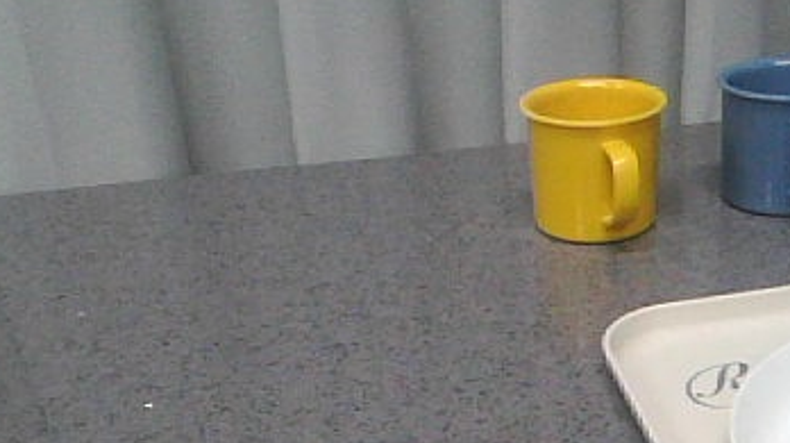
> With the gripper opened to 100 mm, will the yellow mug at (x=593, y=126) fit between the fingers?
yes
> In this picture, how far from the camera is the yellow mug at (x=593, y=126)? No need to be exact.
~551 mm
